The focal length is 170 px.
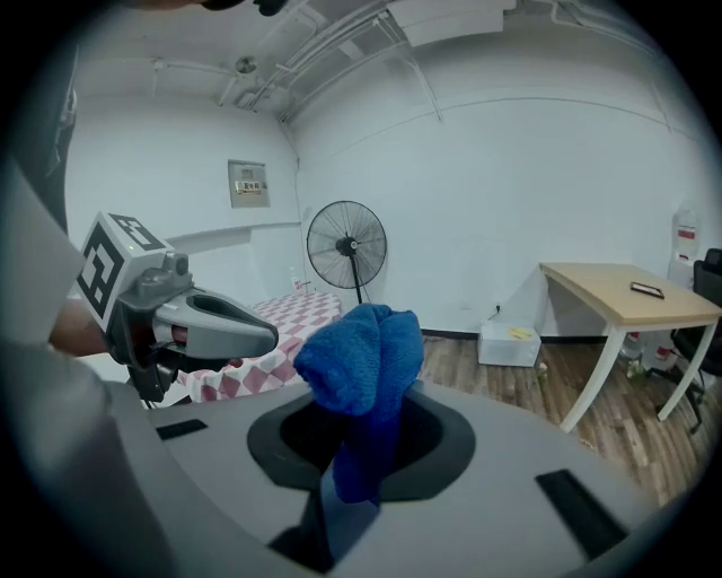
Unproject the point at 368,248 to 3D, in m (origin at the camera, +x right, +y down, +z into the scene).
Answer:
(0.037, -0.360, 1.578)

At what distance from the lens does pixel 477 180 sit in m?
1.098

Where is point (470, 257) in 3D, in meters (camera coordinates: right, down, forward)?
(0.931, -0.255, 1.336)

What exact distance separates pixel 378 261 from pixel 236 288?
4.862ft

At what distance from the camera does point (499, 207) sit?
108.3 centimetres

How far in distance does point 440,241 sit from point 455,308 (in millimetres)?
667

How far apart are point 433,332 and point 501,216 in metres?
1.284

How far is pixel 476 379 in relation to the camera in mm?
1053

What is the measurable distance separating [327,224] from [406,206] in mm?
745

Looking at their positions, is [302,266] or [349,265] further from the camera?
[302,266]

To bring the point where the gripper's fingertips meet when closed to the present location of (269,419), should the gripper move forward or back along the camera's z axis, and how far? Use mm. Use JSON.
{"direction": "back", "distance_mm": 52}

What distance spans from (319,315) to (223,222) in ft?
4.728

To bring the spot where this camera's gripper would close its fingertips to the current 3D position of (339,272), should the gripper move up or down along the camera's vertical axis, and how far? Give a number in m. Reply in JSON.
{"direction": "up", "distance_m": 0.190}

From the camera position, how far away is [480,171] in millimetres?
1061

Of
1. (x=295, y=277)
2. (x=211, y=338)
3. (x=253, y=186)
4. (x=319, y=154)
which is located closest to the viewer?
(x=211, y=338)

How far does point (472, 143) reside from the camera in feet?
3.294

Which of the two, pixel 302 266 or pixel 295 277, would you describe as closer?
pixel 295 277

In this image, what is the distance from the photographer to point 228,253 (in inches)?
56.39

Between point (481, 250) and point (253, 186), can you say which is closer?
point (481, 250)

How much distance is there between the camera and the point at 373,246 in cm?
157.7

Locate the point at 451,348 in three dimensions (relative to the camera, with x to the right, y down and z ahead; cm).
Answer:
(83.8, 58.7, 147.8)

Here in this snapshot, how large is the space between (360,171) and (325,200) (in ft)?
1.804

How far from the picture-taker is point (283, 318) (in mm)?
829

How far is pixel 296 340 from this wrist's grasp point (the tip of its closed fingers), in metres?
0.553

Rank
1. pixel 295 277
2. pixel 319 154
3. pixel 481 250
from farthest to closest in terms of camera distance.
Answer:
pixel 319 154, pixel 481 250, pixel 295 277

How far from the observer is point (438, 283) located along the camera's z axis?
5.133ft

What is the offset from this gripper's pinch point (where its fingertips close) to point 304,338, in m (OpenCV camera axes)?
(-0.214, 0.134, 0.485)
